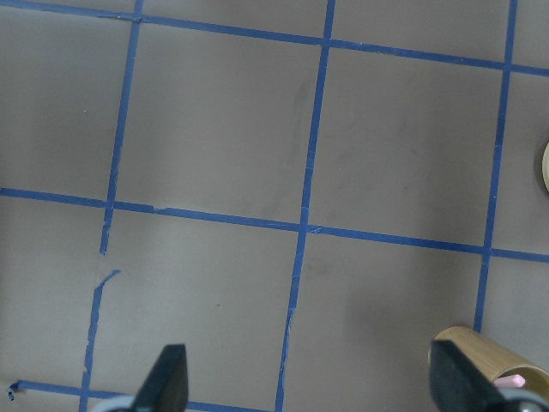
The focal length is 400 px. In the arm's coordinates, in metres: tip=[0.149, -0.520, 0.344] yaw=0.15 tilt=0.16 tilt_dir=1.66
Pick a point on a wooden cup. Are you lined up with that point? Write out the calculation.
Wooden cup: pixel (493, 355)
Where the gripper would land: (284, 270)
Error right in the picture ≈ 0.212 m
Error up in the picture ≈ -0.083 m
Picture right, in the arm's axes = (cos(yaw), sin(yaw)) = (cos(0.15), sin(0.15)) = (0.989, 0.149)
Picture up, in the arm's axes = (-sin(yaw), cos(yaw)) = (-0.149, 0.989)
Move = error right · picture right + error up · picture up = 0.212 · (0.989, 0.149) + (-0.083) · (-0.149, 0.989) = (0.222, -0.050) m
Goal = tip + move = (0.149, -0.520) + (0.222, -0.050) = (0.371, -0.570) m
Distance to move = √(0.222² + (-0.050)²) = 0.228 m
Lined up (within 0.02 m)? 0.228 ≥ 0.02, so no
